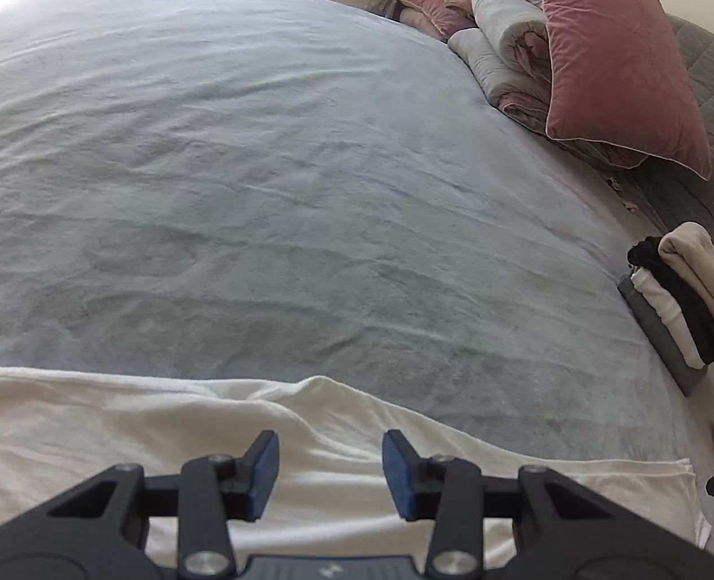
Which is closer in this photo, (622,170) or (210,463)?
(210,463)

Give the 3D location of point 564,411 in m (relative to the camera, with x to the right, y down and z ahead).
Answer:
(0.146, 0.081, 0.263)

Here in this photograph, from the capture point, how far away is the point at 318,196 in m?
0.344

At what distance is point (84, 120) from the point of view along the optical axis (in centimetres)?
34.0

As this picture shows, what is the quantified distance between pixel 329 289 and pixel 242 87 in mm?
353

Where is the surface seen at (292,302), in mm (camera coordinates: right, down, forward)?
(-39, 7, 254)

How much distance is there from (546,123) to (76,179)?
0.864 meters

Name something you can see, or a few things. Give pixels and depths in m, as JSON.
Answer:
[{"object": "rolled quilt", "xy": [506, 22], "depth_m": 0.793}, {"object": "cream white garment", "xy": [68, 439], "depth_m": 0.152}]

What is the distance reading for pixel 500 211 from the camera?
17.10 inches

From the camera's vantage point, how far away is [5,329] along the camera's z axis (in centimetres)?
17.6

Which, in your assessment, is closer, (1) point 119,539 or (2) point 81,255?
(1) point 119,539

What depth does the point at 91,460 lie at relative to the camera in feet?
0.491

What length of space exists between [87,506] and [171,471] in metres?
0.098

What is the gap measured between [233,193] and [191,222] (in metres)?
0.049

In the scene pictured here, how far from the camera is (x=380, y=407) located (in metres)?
0.210

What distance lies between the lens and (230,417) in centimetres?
17.7

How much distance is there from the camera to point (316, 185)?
0.356 m
